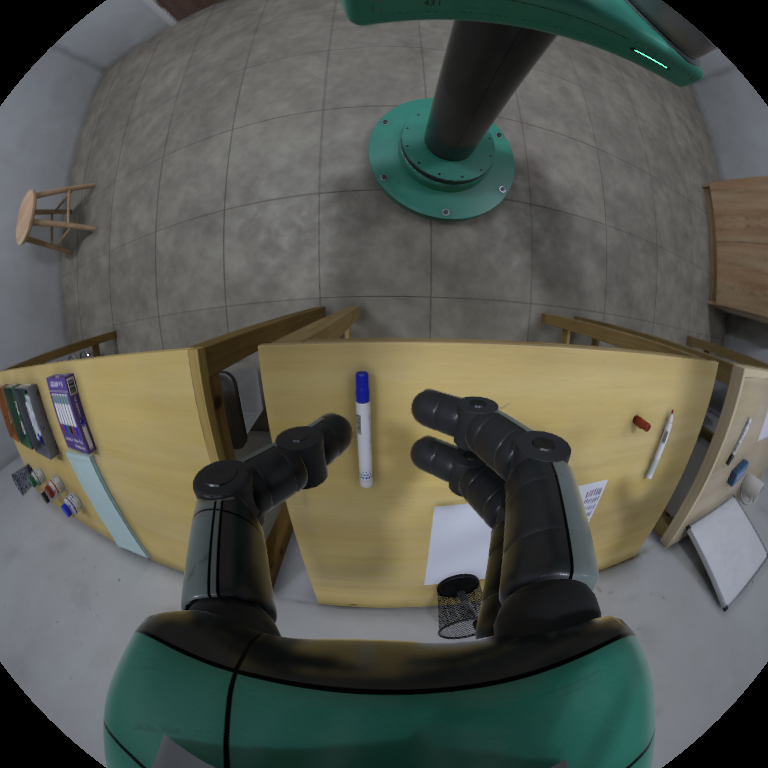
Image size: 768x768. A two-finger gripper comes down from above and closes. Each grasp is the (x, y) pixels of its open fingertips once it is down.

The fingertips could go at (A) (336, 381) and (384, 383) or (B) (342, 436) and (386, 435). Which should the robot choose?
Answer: B

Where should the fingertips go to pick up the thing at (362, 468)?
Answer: [[348, 431], [380, 432]]

